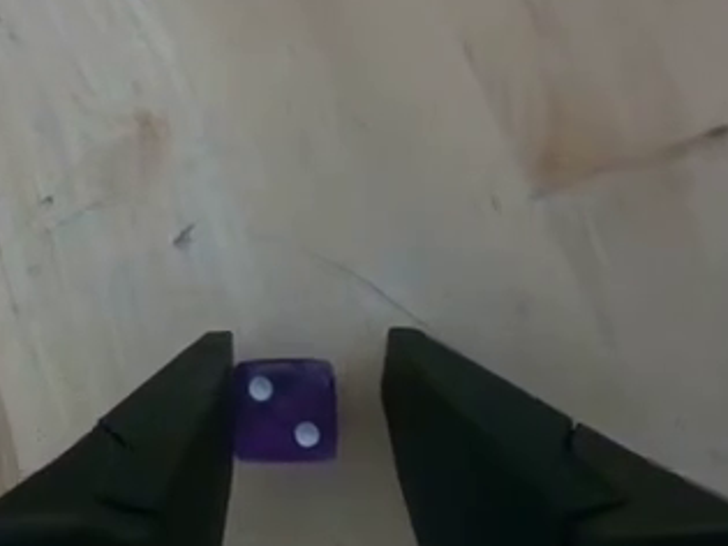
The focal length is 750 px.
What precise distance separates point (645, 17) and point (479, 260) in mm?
50

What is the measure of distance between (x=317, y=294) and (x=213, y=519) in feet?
0.134

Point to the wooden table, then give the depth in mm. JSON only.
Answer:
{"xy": [472, 12], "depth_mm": 126}

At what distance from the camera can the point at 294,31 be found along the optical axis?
123 millimetres

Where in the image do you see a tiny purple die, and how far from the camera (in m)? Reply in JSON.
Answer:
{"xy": [283, 412], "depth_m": 0.104}

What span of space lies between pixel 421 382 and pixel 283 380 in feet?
0.074

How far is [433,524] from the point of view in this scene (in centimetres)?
9.2

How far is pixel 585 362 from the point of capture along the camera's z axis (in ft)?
0.382

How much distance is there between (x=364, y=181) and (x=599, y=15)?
0.160 feet

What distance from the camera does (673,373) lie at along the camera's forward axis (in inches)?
4.63

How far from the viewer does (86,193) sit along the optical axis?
114mm

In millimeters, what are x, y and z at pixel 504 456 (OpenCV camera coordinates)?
(13, 17, 73)

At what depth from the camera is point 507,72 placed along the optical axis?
124 mm

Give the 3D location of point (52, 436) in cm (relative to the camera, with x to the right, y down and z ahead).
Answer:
(-4.6, 2.4, 10.7)

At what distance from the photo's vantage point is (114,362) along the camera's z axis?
11.0 centimetres

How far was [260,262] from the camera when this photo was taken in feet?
0.376
